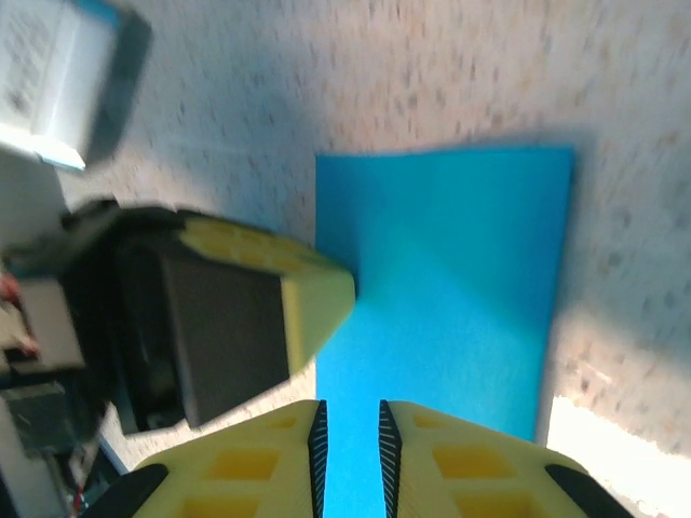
### Report the depth value at pixel <474, 473>.
[1] 14 centimetres [2] 7 centimetres [3] 28 centimetres
[2] 7 centimetres

### Work out whether pixel <415, 248> or pixel <346, 439> is the more distant one.
[1] pixel <415, 248> [2] pixel <346, 439>
[2] pixel <346, 439>

### What distance is pixel <457, 255> from the camera at?
[1] 50 centimetres [2] 7 centimetres [3] 26 centimetres [4] 13 centimetres
[4] 13 centimetres

